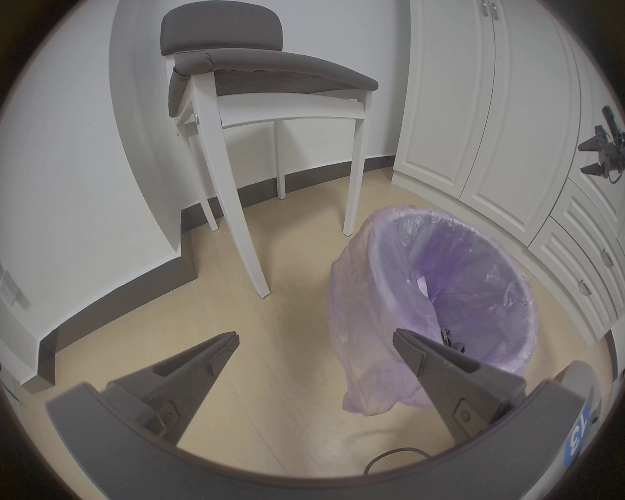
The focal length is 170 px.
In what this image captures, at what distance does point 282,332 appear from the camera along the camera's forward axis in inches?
12.98

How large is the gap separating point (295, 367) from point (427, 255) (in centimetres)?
31.2

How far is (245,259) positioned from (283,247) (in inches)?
8.98

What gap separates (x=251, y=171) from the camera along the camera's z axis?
0.621m

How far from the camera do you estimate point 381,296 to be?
128mm

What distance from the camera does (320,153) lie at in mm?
765

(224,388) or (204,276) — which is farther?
(204,276)

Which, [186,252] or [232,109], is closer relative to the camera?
[232,109]

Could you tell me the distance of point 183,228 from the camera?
0.500 metres

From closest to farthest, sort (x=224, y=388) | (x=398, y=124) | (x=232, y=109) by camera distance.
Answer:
(x=232, y=109) < (x=224, y=388) < (x=398, y=124)

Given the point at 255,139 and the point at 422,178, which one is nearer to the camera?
the point at 255,139

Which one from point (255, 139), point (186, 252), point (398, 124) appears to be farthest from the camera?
point (398, 124)

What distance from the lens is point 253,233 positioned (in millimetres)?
564

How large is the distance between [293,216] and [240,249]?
391mm

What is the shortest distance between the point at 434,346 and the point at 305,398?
0.947 ft

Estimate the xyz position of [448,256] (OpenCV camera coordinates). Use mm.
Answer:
(223, 8, 230)

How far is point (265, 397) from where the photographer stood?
23.6 centimetres

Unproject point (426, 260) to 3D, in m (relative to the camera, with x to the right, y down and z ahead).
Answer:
(0.199, 0.016, 0.258)

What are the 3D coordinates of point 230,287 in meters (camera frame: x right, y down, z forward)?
(-0.211, 0.095, 0.404)

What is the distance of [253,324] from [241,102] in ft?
1.277

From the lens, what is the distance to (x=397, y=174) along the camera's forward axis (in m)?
0.857

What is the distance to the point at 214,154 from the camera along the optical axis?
6.56 inches

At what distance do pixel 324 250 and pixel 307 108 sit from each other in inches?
14.40
